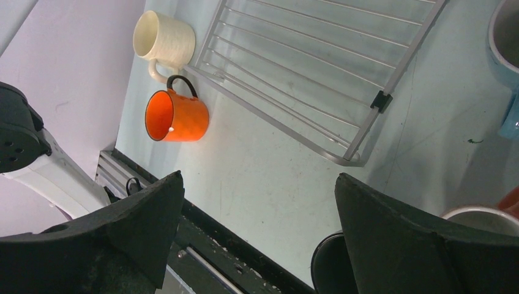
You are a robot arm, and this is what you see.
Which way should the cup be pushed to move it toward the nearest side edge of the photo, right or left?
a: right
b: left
b
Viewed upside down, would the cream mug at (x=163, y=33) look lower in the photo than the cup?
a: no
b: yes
b
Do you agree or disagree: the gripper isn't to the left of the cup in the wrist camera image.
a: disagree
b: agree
b
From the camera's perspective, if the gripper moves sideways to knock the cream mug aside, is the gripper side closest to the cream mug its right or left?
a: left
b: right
a
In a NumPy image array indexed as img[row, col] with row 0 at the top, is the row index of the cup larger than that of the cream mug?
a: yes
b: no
a
